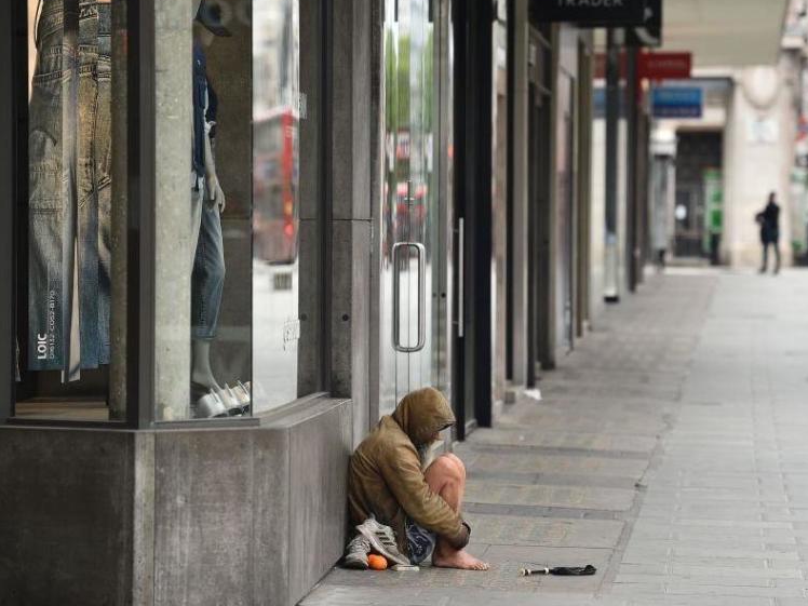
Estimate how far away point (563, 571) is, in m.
15.445
